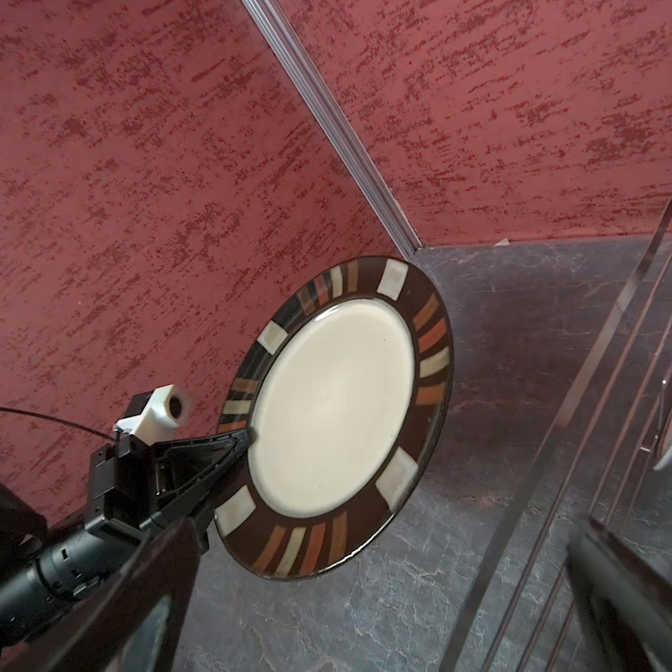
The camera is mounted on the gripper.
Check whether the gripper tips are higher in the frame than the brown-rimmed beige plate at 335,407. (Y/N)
N.
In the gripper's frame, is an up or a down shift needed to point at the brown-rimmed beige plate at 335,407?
down
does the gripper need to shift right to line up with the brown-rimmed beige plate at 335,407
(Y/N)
N.
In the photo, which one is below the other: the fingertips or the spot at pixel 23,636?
The spot at pixel 23,636.
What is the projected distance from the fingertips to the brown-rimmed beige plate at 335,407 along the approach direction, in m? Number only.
0.163
